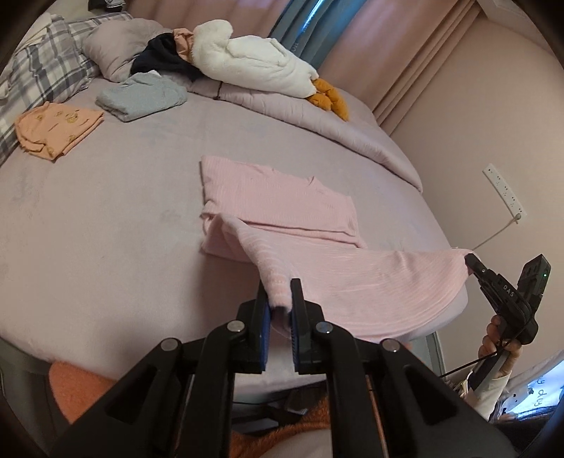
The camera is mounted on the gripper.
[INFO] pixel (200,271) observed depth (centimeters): 27.4
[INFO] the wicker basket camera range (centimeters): Not in the image.
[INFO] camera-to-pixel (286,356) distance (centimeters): 25.9
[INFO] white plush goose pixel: (254,67)
